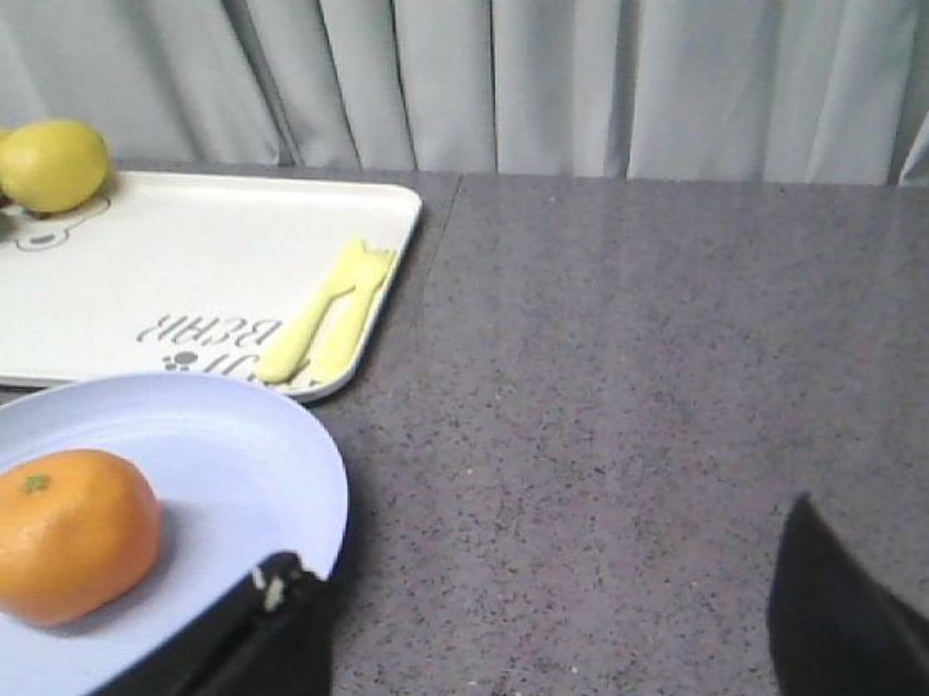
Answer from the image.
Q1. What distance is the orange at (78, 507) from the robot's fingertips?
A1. 280 millimeters

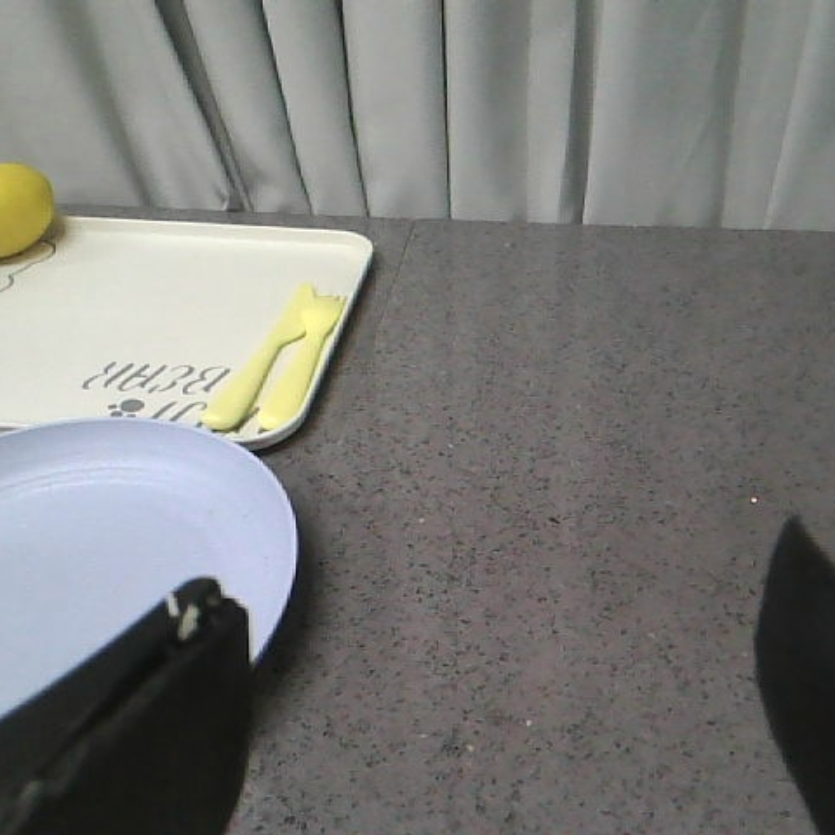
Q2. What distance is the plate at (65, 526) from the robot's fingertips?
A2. 374 millimeters

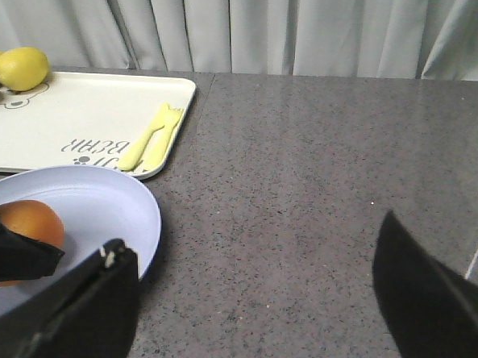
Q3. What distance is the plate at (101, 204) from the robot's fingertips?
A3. 357 millimeters

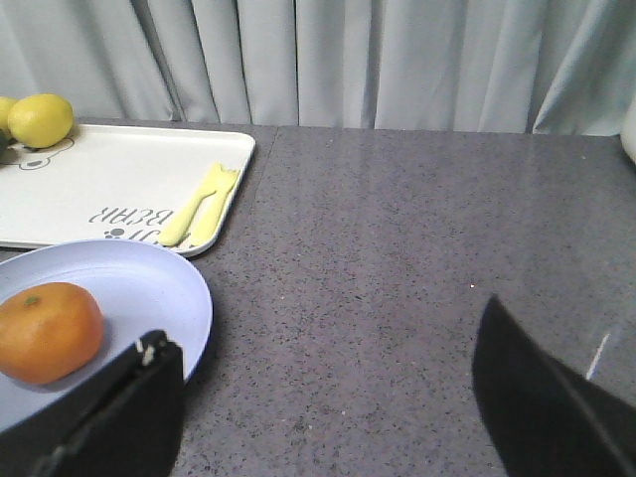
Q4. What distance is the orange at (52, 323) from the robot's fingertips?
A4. 285 millimeters

